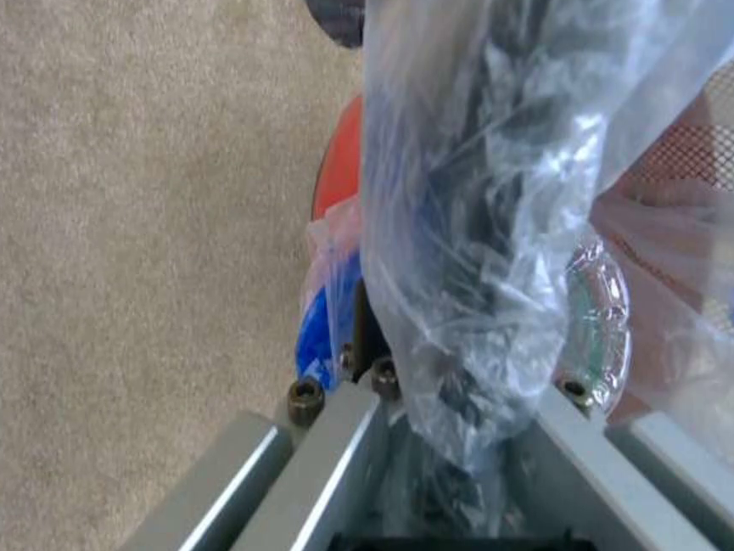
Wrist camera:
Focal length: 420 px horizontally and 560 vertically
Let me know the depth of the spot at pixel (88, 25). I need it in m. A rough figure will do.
0.35
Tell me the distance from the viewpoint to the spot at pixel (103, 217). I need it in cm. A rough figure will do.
36
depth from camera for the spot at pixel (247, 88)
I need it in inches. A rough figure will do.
16
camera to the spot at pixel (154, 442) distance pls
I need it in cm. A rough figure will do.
37
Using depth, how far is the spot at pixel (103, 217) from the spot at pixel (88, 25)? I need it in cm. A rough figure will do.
13
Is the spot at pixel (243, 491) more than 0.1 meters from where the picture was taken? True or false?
false
